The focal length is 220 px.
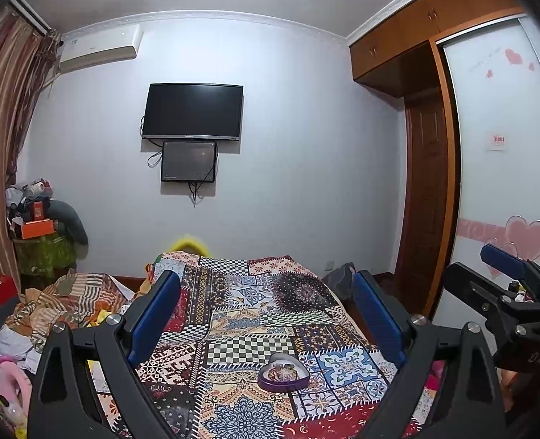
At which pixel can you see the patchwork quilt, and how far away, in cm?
[251,304], 80.5 cm

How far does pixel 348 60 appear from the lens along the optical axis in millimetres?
1712

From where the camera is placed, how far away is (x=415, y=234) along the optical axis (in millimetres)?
1879

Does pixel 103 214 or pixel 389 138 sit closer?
pixel 103 214

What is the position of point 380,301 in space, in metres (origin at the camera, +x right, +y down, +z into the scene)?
(0.053, 0.040, 0.092)

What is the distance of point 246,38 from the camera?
1447 millimetres

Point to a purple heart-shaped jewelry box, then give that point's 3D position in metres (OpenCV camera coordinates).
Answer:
(283,372), at (0.029, 0.311, 0.375)

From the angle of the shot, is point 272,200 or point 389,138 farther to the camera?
point 389,138

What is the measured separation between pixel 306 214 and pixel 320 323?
128.2cm

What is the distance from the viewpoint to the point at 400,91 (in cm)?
174.4

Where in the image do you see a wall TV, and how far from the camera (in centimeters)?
(193, 112), 140.3 centimeters

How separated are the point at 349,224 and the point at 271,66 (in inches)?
61.84

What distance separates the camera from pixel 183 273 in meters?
0.831

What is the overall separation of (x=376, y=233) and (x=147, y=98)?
7.777 ft

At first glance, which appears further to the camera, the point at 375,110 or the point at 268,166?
the point at 375,110

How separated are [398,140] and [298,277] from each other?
194.4 centimetres

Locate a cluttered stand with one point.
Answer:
[41,239]

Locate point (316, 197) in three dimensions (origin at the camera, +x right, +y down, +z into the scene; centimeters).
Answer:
(38.8, -18.2, 183.1)

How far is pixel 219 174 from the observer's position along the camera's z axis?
1599mm

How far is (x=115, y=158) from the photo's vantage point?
53.46 inches

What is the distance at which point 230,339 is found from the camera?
493 millimetres
